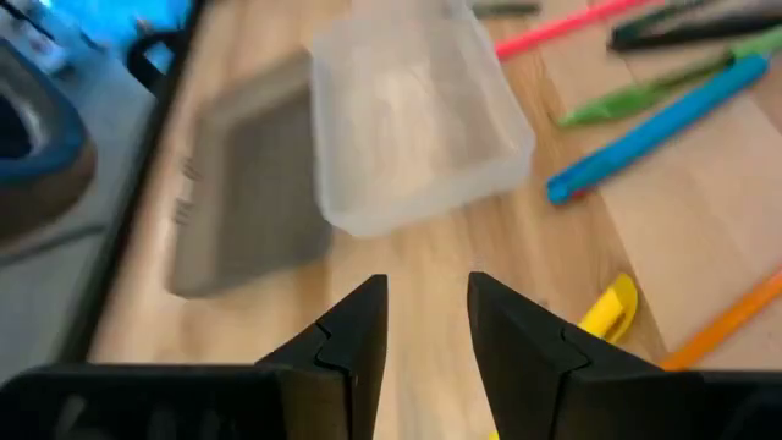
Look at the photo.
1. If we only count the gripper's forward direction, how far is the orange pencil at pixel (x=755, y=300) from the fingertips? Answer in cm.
Roughly 5.3 cm.
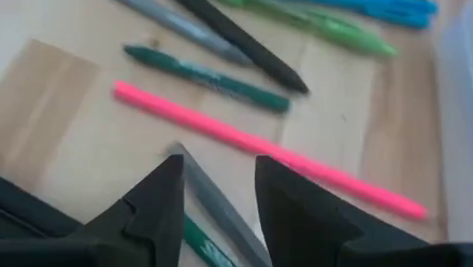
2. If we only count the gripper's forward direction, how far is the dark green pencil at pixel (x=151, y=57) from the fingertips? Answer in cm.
Roughly 7.8 cm.
